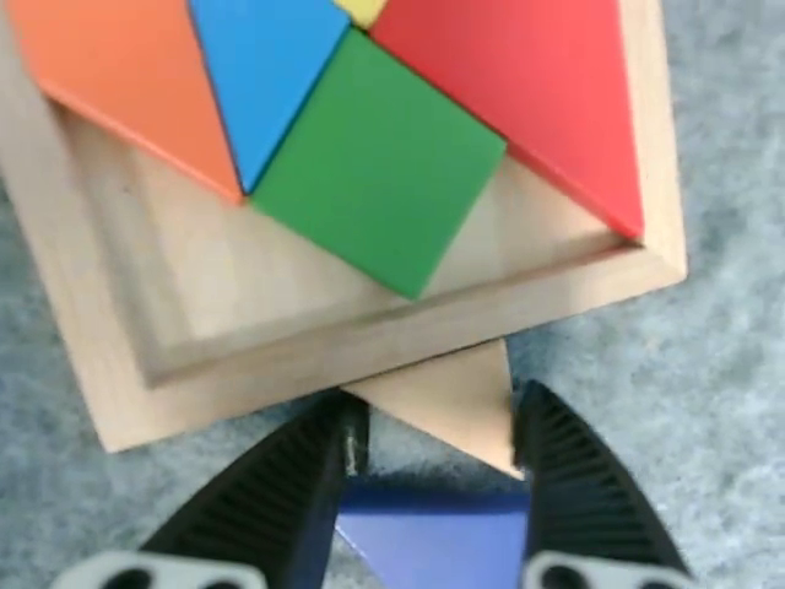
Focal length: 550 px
> The green square less wide than 2 in?
Yes
> Which lies at a shorter distance from the camera: the green square or the dark blue triangle at column 434, row 541?
The green square
> From the green square at column 380, row 184, how far is the dark blue triangle at column 434, row 541? A rough figure will do.
3 in
